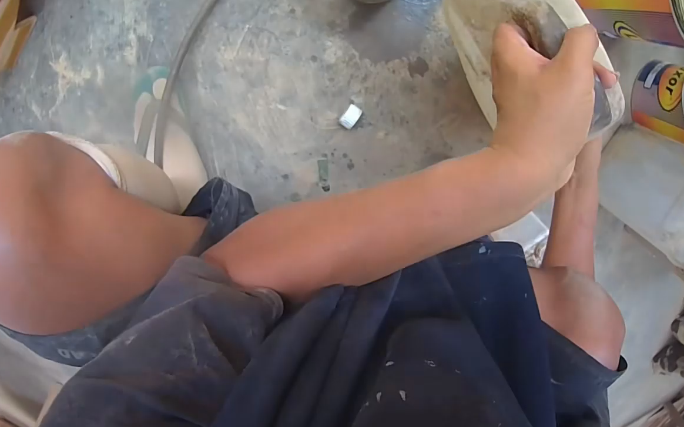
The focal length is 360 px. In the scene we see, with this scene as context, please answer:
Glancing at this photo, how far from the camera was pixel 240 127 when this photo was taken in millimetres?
536

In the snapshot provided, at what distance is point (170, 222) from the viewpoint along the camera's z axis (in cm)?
24.1

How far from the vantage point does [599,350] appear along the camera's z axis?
19.8 centimetres

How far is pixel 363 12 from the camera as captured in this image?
1.519ft

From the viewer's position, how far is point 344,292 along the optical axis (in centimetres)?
23.6

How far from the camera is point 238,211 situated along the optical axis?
32.7 centimetres

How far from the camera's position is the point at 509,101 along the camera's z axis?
18.4cm

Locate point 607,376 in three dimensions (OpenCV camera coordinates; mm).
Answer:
(190, 125, 192)

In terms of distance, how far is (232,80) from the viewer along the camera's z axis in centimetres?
50.1

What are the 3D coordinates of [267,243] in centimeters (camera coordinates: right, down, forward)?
(-4.9, 2.0, 23.3)

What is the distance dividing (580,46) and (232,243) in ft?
0.84

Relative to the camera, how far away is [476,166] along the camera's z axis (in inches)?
7.29

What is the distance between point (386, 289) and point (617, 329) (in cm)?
18.8

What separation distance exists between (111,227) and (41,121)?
1.941ft

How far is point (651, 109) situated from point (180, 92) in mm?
842

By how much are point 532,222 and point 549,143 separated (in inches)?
18.35

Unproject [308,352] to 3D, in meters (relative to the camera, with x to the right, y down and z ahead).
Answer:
(-0.019, 0.076, 0.188)
